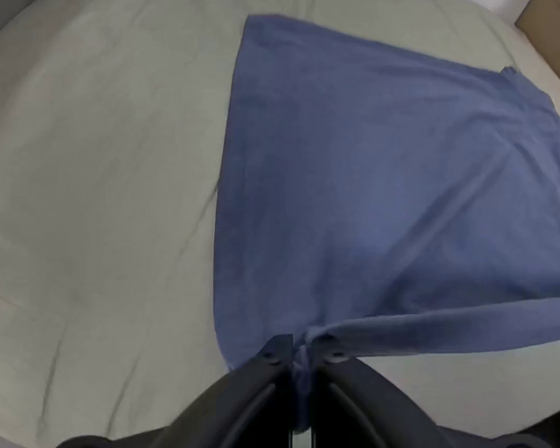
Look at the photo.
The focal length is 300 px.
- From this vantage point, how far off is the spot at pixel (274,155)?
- 10.2 inches
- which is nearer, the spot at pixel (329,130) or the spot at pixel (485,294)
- The spot at pixel (485,294)
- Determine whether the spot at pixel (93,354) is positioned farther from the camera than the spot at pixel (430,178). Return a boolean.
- False
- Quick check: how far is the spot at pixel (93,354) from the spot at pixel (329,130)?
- 10.9 inches
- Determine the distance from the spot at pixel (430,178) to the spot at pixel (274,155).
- 6.2 inches
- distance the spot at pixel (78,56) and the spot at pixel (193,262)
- 12.7 inches
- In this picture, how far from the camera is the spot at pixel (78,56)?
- 11.7 inches
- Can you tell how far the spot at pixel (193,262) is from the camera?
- 8.3 inches
